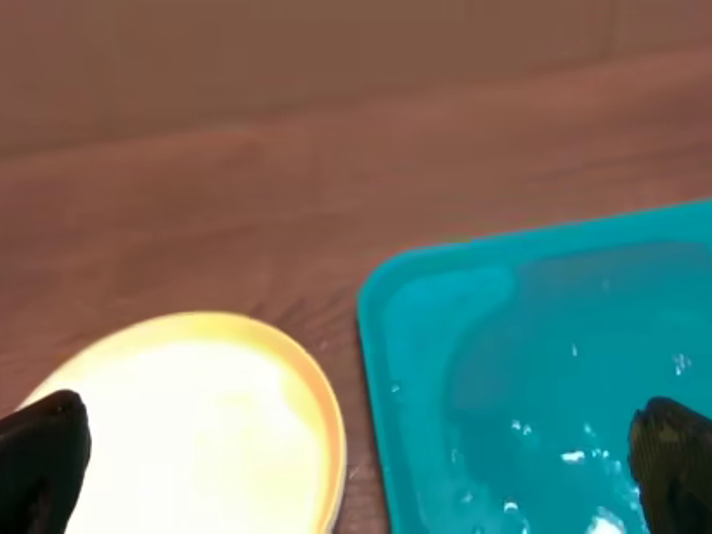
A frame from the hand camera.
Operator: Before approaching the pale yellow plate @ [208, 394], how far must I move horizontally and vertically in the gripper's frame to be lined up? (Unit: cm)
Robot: It's 9.1 cm to the left and 16.3 cm down.
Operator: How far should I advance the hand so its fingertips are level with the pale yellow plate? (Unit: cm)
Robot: 18.1 cm along the approach axis.
